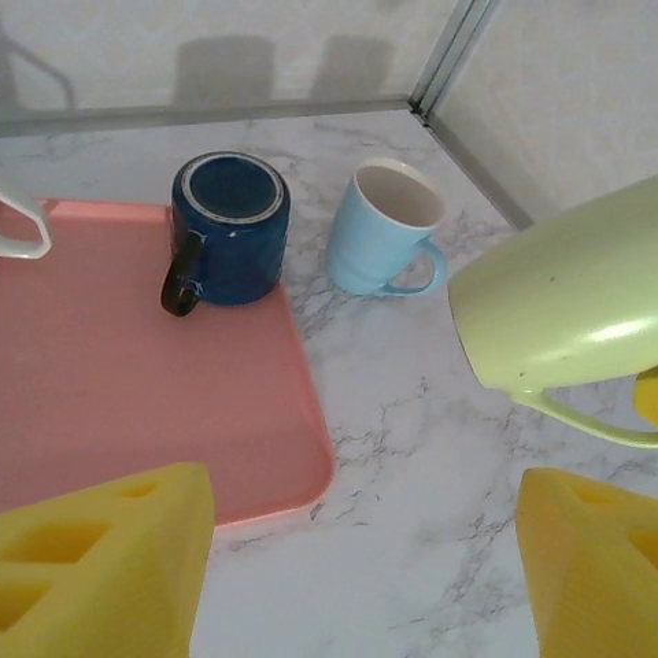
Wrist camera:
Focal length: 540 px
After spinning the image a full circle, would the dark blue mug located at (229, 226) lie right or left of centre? left
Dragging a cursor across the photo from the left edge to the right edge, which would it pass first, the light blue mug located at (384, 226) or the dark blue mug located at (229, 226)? the dark blue mug
